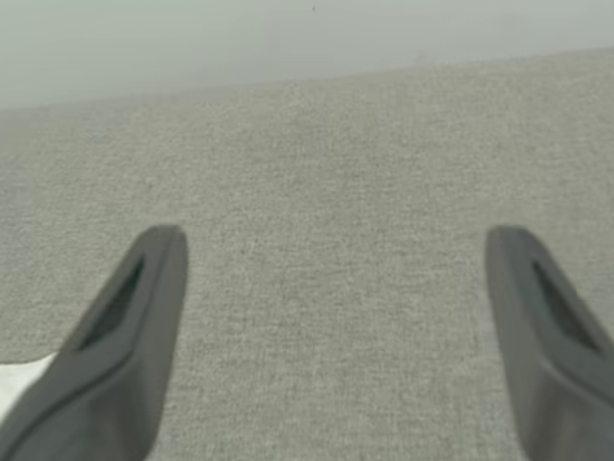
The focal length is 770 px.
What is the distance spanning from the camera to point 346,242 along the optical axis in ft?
1.083

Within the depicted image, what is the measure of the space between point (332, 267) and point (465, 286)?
0.056 m

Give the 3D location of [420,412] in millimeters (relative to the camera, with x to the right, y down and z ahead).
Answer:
(39, 61, 258)

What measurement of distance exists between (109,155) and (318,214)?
14.4cm

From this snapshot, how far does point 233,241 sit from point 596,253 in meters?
0.155

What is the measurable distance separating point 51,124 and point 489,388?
337 millimetres

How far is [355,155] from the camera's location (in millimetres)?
385

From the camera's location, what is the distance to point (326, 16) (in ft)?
2.126

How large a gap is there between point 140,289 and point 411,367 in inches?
7.59

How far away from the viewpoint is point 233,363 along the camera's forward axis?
28.6cm

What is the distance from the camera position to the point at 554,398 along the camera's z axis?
83 mm

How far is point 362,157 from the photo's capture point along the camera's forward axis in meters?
0.381

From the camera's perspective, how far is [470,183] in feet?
1.147

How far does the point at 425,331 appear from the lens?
0.932 feet

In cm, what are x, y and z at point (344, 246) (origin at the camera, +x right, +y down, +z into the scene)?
(1.6, 0.6, 32.8)

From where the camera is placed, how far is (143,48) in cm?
68.4

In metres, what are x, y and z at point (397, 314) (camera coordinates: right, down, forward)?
(0.035, 0.032, 0.294)

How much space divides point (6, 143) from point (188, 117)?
0.113 metres
